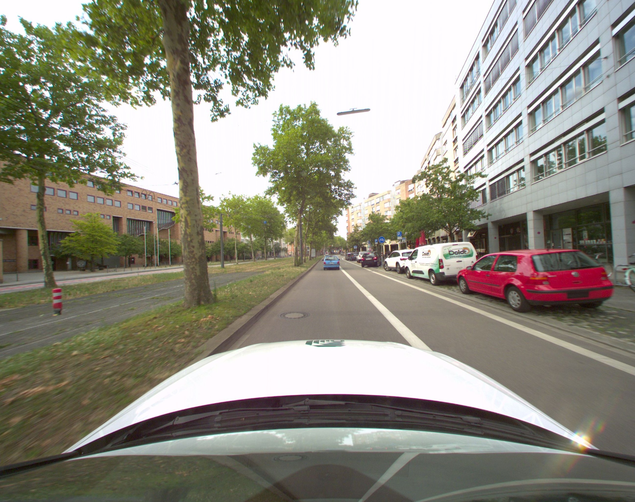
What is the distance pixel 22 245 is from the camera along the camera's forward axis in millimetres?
41665

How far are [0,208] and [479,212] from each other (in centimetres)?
4487

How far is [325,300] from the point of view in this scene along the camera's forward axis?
24.8 ft

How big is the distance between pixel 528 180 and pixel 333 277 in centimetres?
1526

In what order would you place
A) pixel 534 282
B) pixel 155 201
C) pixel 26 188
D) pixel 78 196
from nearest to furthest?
pixel 534 282 < pixel 26 188 < pixel 78 196 < pixel 155 201

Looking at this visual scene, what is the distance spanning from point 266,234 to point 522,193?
161ft

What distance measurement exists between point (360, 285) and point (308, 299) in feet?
13.1

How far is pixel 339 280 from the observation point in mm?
13155

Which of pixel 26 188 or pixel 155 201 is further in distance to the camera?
pixel 155 201

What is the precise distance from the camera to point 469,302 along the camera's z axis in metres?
6.85

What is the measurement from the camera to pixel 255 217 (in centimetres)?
4333

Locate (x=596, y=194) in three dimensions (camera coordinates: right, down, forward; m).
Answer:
(13.57, -2.68, 11.76)

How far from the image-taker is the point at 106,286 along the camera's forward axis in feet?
46.9

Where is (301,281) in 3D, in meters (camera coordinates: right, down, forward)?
(-1.12, 1.75, 13.10)

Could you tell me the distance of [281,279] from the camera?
12614 millimetres

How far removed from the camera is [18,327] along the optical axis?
20.4ft

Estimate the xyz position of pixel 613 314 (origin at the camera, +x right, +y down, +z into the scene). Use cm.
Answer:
(602, 132, 491)

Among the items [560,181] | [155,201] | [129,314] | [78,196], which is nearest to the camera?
[129,314]

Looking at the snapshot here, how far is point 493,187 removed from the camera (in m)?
22.0

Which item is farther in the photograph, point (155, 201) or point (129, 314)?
point (155, 201)

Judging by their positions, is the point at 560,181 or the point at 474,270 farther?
the point at 560,181

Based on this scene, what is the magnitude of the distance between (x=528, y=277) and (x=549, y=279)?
0.35 meters

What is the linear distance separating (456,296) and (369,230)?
94.9 ft
